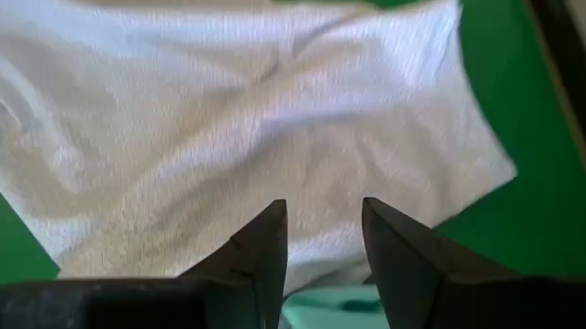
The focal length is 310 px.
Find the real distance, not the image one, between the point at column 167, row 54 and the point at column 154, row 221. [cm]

15.5 cm

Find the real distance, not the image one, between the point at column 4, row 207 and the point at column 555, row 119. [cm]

50.1 cm

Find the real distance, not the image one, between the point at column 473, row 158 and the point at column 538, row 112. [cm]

8.9 cm

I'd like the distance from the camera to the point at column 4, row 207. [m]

Maybe 0.260 m.

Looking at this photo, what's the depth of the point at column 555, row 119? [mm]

I'd estimate 286 mm.

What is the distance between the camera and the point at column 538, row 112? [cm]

The depth is 28.8 cm.

